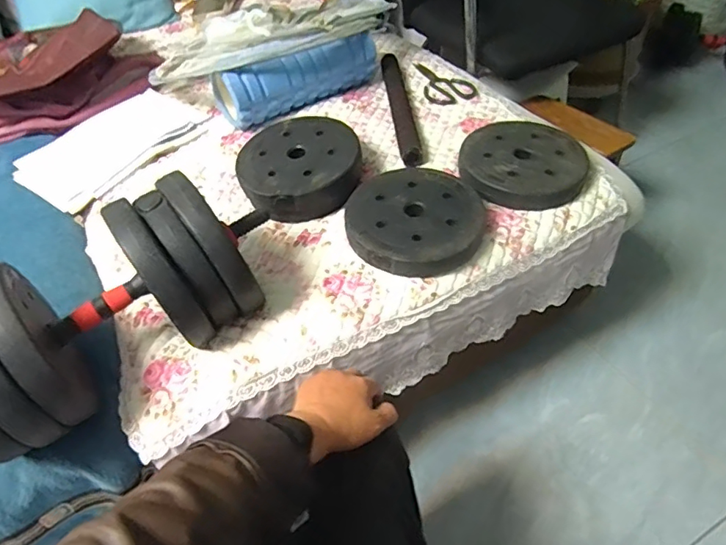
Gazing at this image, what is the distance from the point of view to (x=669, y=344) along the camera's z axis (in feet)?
3.72

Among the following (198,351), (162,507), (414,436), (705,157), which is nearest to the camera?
(162,507)

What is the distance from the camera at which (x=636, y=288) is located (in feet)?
4.06

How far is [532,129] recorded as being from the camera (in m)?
0.96

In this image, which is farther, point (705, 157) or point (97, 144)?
point (705, 157)

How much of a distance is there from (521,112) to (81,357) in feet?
2.95

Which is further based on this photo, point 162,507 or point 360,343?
point 360,343

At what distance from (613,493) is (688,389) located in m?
0.30

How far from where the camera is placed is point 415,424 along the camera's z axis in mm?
1006

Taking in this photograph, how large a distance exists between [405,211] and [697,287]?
0.87 m

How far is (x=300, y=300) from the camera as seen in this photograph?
2.402ft

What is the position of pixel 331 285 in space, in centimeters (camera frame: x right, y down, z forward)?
(-4.6, 1.9, 74.8)

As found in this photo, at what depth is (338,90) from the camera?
110.4 cm

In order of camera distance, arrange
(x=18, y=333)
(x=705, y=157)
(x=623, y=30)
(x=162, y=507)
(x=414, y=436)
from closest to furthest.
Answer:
(x=162, y=507) → (x=18, y=333) → (x=414, y=436) → (x=623, y=30) → (x=705, y=157)

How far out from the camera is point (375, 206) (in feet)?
2.65

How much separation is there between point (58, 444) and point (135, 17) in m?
1.34

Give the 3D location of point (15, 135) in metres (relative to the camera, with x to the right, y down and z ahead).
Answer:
(-0.742, -0.293, 1.096)

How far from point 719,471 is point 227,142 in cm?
111.8

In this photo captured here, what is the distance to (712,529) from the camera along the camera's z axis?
87.0cm

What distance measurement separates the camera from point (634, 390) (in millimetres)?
1063

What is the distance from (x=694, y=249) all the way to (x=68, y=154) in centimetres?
150.2

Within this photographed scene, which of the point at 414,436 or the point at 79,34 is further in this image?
the point at 79,34

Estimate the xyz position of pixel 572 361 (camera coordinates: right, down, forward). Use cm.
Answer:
(45.4, 19.3, 110.9)
